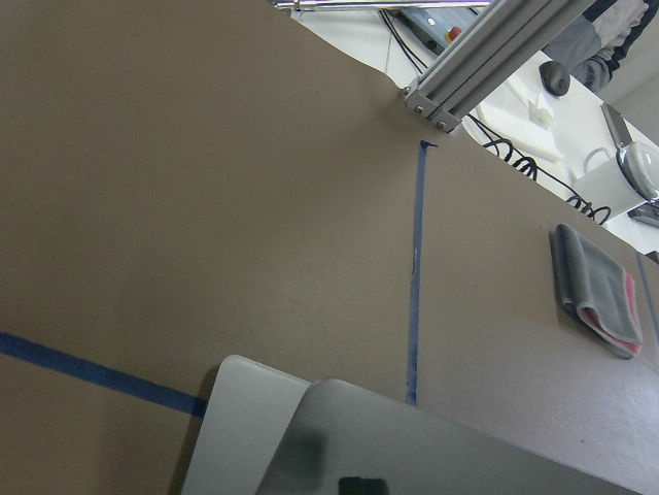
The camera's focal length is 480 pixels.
distance from camera to point (1,334) - 241 mm.
closest to lens, point (227,436) or point (632,347) - Point (227,436).
depth to point (355,245) - 402 mm.
